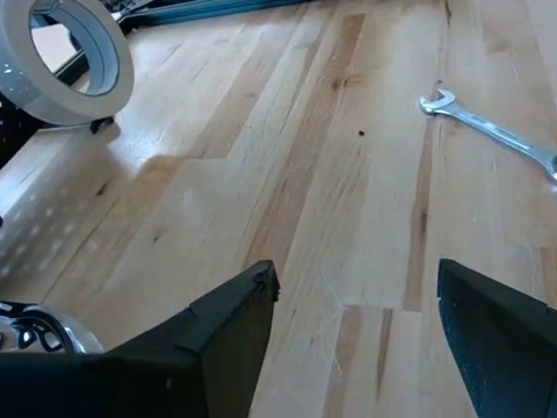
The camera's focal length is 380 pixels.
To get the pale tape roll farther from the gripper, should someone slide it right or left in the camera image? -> left
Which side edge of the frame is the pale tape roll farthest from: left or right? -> right
